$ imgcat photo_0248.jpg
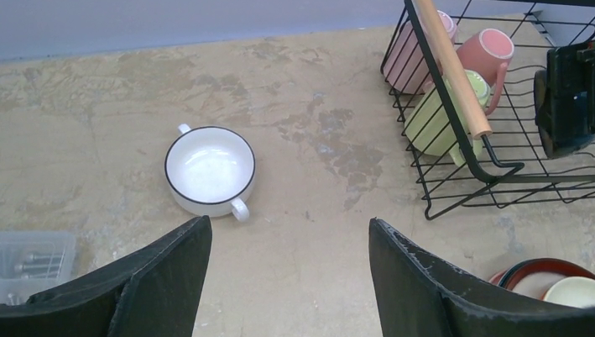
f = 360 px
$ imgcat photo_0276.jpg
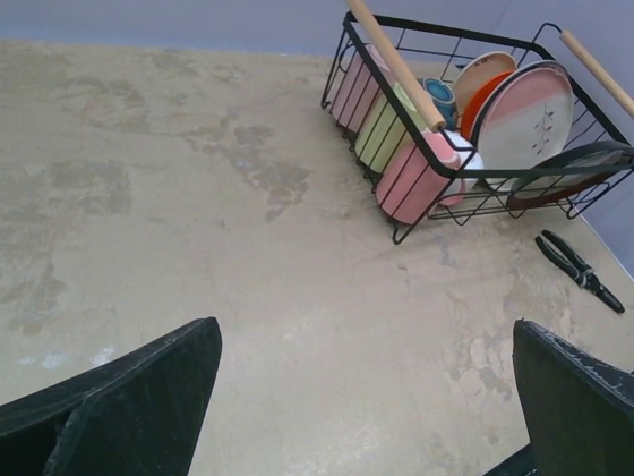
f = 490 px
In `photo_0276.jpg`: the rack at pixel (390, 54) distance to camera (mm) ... 555
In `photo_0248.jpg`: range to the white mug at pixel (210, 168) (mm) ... 475
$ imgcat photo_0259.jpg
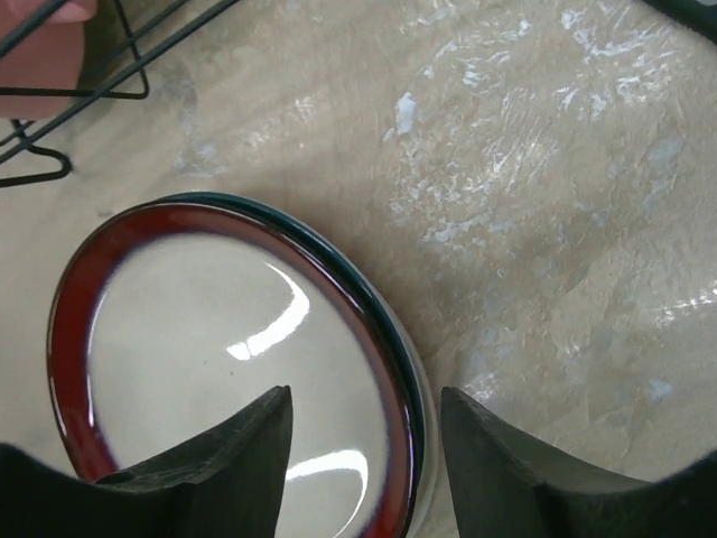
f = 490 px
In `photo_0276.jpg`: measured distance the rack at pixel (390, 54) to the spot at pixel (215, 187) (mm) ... 261
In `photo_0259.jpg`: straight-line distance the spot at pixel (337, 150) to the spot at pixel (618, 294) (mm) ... 130
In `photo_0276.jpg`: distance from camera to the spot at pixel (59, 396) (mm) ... 95
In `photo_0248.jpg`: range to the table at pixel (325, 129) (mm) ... 555
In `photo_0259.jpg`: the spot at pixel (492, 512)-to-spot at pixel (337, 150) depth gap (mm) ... 140
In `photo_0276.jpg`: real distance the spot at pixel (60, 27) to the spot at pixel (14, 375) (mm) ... 477
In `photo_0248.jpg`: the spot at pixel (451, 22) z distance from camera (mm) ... 511
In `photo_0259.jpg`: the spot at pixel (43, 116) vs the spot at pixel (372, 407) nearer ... spot at pixel (372, 407)
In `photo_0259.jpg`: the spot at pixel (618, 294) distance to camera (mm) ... 183
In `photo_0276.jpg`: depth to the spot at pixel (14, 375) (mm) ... 433
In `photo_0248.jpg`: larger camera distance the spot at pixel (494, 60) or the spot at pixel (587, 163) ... spot at pixel (587, 163)
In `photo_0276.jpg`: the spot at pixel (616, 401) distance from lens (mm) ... 75
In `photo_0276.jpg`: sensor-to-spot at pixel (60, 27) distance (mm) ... 696
